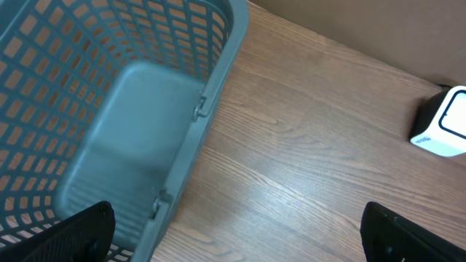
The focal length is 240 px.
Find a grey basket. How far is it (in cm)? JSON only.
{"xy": [115, 65], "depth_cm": 50.0}
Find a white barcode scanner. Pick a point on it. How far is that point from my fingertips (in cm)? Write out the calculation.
Where the fingertips would meet: at (231, 215), depth ≈ 9.5 cm
White barcode scanner: at (439, 129), depth ≈ 46.5 cm
Ahead = object depth − fingertip depth = 46.5 − 9.5 = 37.0 cm
Right of the fingertips ≈ 40.9 cm
Down from the fingertips ≈ -3.8 cm
Total distance = √(ahead² + right² + down²) = √(37.0² + 40.9² + (-3.8)²) = 55.3 cm
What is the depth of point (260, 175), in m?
0.50
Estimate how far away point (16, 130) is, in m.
0.35
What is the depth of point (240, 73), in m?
0.56
